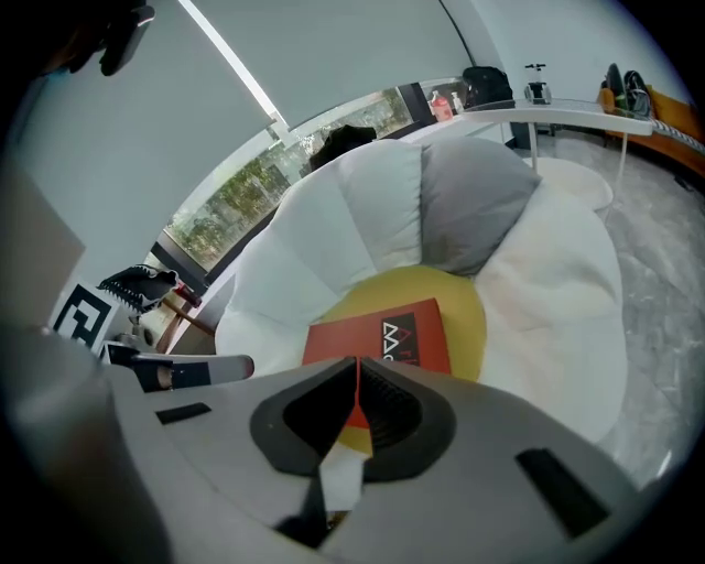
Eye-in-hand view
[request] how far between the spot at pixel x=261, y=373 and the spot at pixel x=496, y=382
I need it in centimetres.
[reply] 40.6cm
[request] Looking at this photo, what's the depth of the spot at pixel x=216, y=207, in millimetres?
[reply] It's about 689mm away.
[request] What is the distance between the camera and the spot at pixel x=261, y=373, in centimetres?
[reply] Somewhere near 28.9cm.
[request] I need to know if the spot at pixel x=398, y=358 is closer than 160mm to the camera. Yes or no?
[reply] no
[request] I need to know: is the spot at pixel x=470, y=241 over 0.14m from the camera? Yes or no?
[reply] yes
